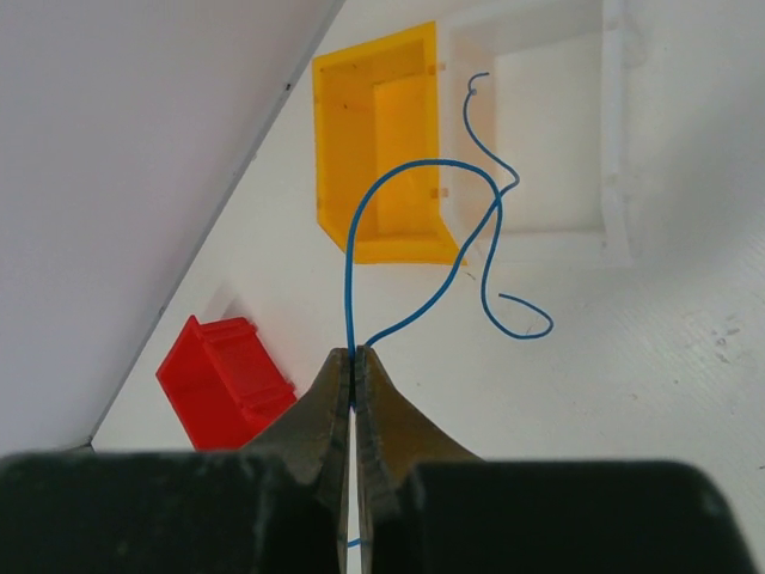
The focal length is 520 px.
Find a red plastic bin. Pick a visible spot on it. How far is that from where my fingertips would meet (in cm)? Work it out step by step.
Where the fingertips would meet: pixel (354, 353), depth ≈ 14.9 cm
Red plastic bin: pixel (207, 388), depth ≈ 65.9 cm
Forward = object depth - fingertip depth = 65.9 - 14.9 = 51.0 cm
Right of the fingertips ≈ -19.2 cm
Down from the fingertips ≈ 10.5 cm
Distance = sqrt(forward^2 + right^2 + down^2) = sqrt(51.0^2 + (-19.2)^2 + 10.5^2) = 55.5 cm
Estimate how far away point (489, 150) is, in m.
0.415
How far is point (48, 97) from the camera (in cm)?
43.3
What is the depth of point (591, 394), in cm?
40.2
